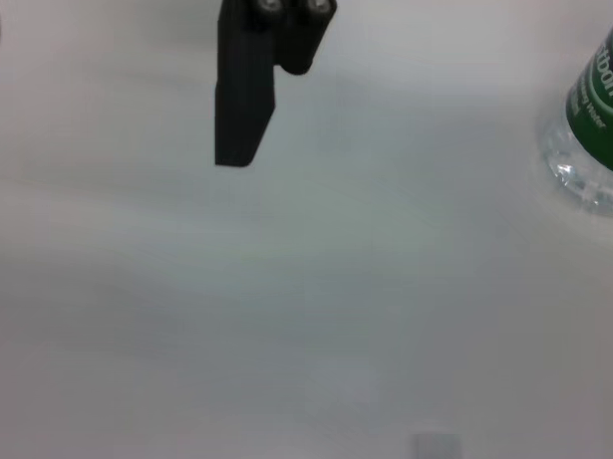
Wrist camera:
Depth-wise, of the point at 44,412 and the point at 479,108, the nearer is the point at 44,412.
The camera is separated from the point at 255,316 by 22.7 centimeters.
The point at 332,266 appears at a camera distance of 24.0 centimeters.
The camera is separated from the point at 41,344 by 21.5 centimeters.
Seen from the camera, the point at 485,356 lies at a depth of 22.9 centimeters.
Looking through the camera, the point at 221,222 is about 24.4 centimeters away.
